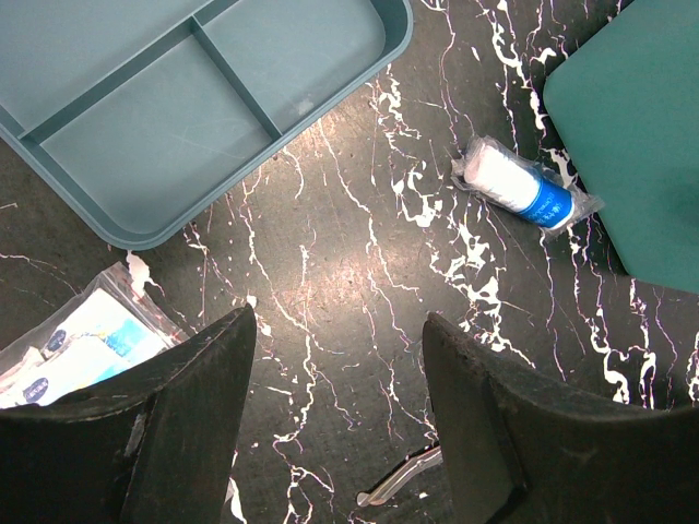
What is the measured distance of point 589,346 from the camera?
1.241 feet

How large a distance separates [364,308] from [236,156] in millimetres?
131

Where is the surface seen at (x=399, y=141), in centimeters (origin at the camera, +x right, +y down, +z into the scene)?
(3.9, -8.3, 28.8)

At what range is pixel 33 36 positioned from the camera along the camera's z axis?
0.699ft

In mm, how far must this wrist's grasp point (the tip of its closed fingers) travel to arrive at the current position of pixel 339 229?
142

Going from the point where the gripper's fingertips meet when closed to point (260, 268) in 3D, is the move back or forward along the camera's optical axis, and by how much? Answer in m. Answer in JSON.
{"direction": "forward", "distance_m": 0.123}

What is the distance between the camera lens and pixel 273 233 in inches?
10.66

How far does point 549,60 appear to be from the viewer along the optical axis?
1.033 feet

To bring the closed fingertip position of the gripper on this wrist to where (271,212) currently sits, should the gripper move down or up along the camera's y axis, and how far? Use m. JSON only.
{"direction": "up", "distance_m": 0.052}

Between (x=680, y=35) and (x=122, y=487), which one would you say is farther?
(x=680, y=35)

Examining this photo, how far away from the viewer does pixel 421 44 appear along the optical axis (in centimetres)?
28.1

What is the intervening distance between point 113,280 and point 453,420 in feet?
0.684

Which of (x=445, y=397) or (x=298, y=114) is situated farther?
(x=298, y=114)

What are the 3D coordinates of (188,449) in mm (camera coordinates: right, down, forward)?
(-32, 38, 88)

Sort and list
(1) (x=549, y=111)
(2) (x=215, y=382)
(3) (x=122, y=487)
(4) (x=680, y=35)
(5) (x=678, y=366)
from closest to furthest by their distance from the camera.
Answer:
(3) (x=122, y=487), (2) (x=215, y=382), (4) (x=680, y=35), (1) (x=549, y=111), (5) (x=678, y=366)

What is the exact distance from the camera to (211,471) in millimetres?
103

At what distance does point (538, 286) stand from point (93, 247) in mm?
321

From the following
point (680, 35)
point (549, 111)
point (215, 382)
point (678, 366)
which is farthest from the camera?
point (678, 366)

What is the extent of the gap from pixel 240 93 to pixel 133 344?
0.158 m

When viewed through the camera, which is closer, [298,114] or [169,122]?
[169,122]

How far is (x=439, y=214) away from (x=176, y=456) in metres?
0.257

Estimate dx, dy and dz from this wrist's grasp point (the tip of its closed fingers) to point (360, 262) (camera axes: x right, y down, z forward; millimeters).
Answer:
(15, -21, 144)

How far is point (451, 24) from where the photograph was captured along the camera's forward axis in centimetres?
28.5

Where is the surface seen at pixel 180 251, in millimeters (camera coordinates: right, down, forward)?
(-96, -8, 255)

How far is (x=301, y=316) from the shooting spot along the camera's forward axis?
0.939ft

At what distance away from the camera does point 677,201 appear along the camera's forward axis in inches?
10.81

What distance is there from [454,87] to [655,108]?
0.390 feet
